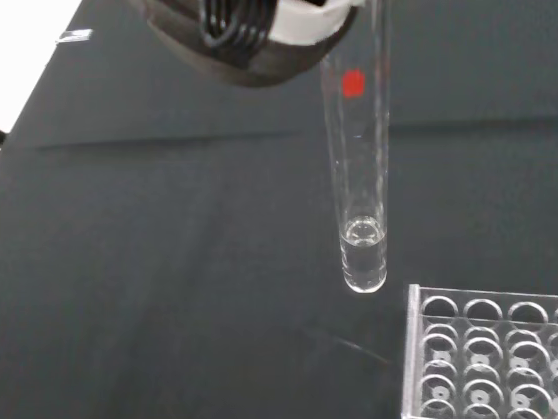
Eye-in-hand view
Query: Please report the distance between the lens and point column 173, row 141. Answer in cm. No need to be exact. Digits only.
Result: 61
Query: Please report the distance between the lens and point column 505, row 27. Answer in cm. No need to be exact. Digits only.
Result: 60
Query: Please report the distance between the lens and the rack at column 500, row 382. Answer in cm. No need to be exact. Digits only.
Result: 39
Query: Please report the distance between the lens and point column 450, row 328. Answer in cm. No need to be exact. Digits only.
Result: 42
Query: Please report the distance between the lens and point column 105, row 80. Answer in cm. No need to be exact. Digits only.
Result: 69
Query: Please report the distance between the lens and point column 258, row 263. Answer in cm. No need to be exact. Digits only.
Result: 50
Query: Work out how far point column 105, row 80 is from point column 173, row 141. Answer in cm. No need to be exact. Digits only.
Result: 15
